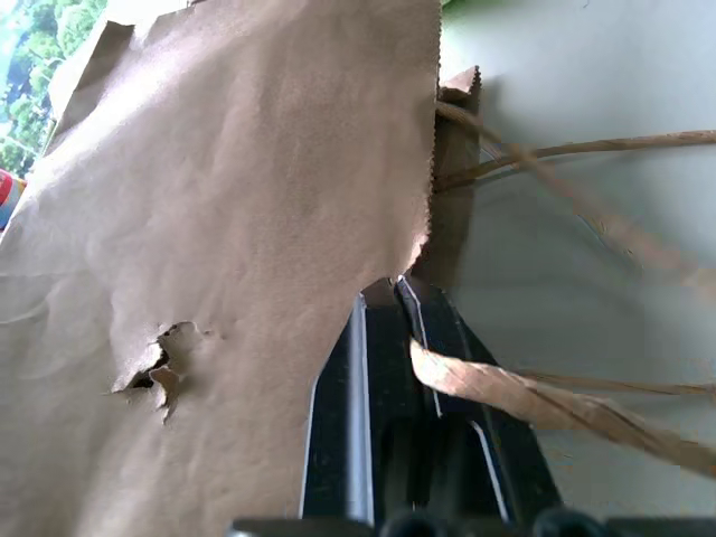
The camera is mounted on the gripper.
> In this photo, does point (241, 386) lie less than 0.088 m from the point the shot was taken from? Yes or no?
No
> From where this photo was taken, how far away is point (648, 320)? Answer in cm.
Point (648, 320) sits about 11.0 cm away.
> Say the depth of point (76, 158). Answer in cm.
Maybe 17.4 cm.
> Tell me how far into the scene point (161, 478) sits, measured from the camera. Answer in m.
Looks like 0.110 m.
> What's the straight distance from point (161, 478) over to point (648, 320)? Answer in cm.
Looks like 12.9 cm.
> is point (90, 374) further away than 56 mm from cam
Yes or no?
Yes
